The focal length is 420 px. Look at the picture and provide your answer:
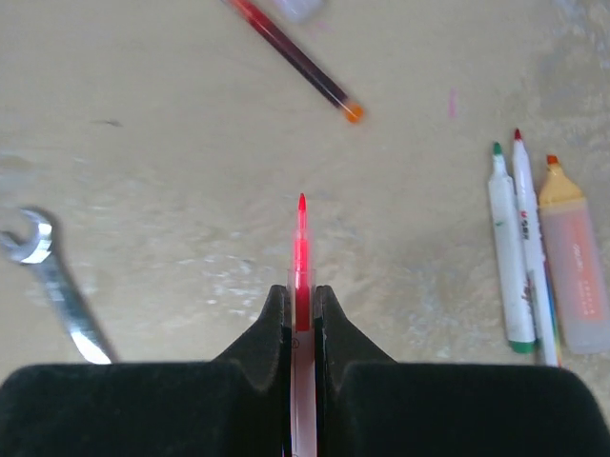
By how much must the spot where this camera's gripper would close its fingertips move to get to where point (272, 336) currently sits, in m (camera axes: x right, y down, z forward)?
(-0.008, -0.003, -0.050)

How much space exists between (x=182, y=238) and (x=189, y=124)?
0.221 feet

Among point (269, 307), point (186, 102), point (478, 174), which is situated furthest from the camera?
point (186, 102)

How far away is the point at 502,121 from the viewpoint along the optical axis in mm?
226

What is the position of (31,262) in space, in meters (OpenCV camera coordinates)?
(-0.163, 0.020, 0.246)

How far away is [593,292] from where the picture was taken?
0.669 ft

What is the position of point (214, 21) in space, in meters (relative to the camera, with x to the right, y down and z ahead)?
(-0.054, -0.124, 0.248)

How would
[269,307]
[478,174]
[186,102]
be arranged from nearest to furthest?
[269,307], [478,174], [186,102]

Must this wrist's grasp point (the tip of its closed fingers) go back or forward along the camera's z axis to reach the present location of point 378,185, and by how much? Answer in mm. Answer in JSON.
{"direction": "forward", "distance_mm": 83}

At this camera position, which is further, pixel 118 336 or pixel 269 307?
pixel 118 336

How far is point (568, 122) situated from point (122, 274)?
26.6cm

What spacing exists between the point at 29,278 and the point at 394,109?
23.8 cm

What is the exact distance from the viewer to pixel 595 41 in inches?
8.82

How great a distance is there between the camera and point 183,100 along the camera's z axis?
24.7 cm

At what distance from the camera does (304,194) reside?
0.235m

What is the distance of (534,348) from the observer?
0.707 ft

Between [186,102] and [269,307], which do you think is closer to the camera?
[269,307]

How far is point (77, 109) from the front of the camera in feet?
0.831

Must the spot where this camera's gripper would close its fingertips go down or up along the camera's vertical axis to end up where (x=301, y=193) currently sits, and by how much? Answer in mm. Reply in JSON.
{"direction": "up", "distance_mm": 48}

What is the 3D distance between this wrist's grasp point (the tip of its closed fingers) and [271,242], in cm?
9.2

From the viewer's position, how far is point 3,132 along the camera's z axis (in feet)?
0.845

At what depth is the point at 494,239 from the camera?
0.223 metres

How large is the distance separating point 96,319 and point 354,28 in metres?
0.227

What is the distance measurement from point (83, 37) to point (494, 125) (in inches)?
9.86

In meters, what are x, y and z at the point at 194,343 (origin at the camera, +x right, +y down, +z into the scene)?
(-0.063, 0.066, 0.236)

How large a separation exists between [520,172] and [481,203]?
25mm

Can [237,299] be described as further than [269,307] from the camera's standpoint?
Yes
